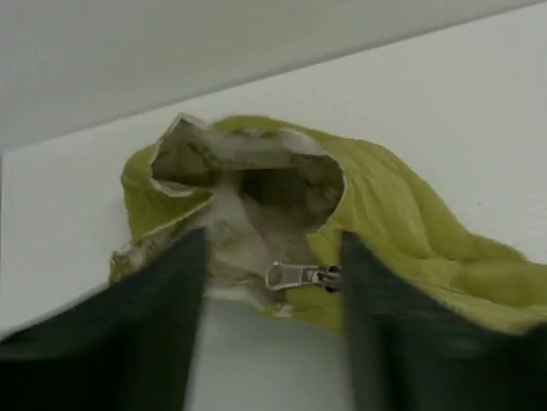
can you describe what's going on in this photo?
a crumpled yellow-green piece of fabric with a pale, patterned inside lies on a white surface, with a metal zipper pull near its open end. two dark, blurry gripper fingers reach in from the bottom corners.
Distance from the point located at (424, 242) to the spot at (530, 173) (millimetres)?
121 mm
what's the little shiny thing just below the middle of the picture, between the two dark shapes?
a metal zipper pull
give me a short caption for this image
crumpled yellow-green fabric on a white surface
